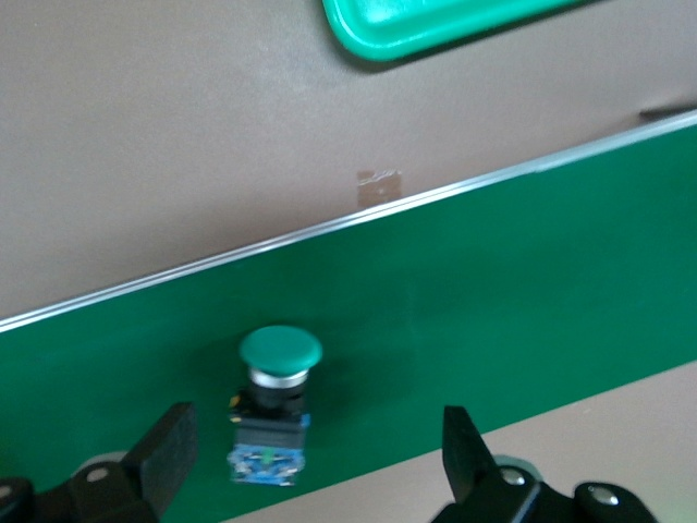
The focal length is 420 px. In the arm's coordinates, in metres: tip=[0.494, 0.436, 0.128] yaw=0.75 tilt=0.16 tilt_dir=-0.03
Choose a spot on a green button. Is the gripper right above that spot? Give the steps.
Green button: pixel (274, 405)
Where the gripper would land: (317, 359)
Offset right in the image ≈ -0.022 m
Offset up in the image ≈ -0.021 m
Image right, in the arm's axes = (cos(yaw), sin(yaw)) = (cos(0.75), sin(0.75)) = (0.732, 0.682)
Image up, in the arm's axes = (-sin(yaw), cos(yaw)) = (-0.682, 0.732)
Move = offset right * image right + offset up * image up = -0.022 * (0.732, 0.682) + (-0.021) * (-0.682, 0.732) = (-0.002, -0.030) m
New position = tip + move = (0.494, 0.436) + (-0.002, -0.030) = (0.492, 0.406) m
Length of the move = sqrt((-0.002)^2 + (-0.030)^2) = 0.030 m
Lined up (within 0.02 m)? 0.030 >= 0.02, so no
